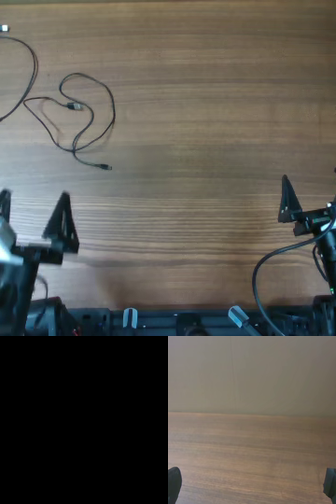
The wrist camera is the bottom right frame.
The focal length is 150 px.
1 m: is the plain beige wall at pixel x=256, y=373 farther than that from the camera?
no
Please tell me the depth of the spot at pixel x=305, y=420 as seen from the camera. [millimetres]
Roughly 572 mm.
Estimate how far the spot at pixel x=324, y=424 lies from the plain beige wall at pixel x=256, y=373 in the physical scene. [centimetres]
~31.5 cm
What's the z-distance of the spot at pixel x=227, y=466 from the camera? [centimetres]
Around 37.1 cm.
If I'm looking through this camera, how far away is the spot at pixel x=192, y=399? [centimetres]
Depth: 69.5 cm.
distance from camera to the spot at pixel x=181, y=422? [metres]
It's about 0.621 m away.
